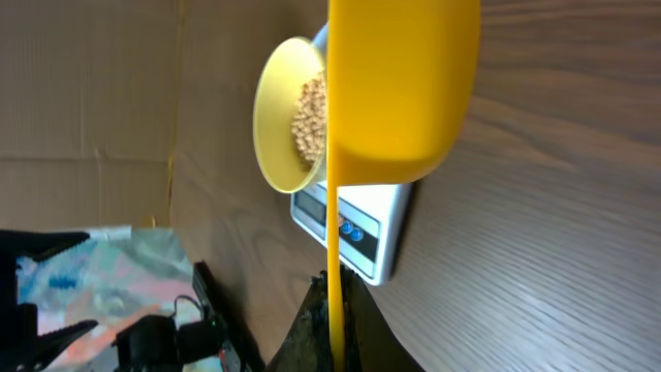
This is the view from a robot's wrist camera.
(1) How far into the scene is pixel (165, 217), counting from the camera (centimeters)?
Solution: 103.0
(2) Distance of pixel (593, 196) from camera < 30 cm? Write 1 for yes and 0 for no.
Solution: 1
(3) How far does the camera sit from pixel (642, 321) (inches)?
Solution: 6.3
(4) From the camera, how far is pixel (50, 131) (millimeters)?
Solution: 802
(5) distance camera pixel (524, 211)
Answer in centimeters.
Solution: 20.2
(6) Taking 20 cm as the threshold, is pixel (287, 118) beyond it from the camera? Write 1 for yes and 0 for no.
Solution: 1
